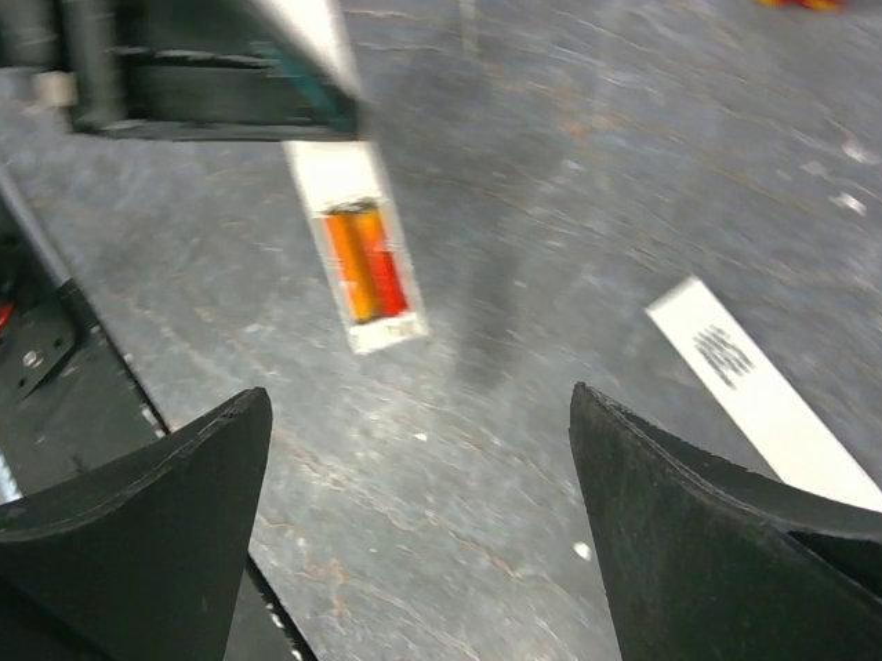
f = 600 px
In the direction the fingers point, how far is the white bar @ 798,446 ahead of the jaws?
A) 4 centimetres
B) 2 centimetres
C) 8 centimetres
A) 4 centimetres
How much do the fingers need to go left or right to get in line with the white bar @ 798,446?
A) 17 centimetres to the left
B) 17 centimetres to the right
B) 17 centimetres to the right
